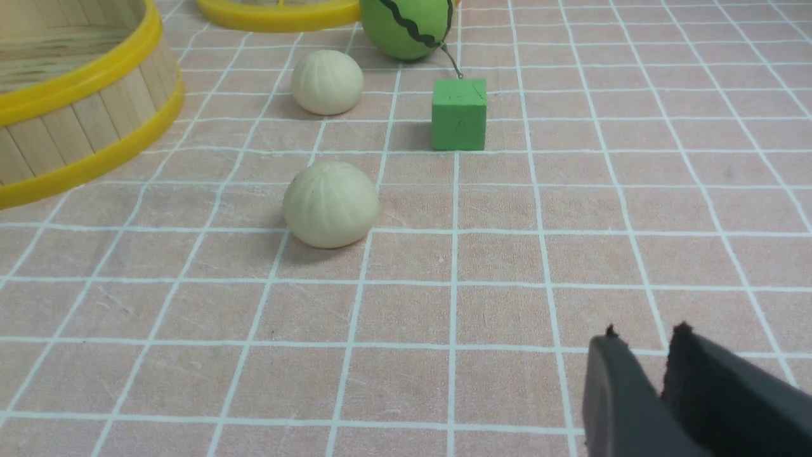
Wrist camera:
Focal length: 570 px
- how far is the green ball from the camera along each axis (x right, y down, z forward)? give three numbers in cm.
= -0.8, -16.8, 45.0
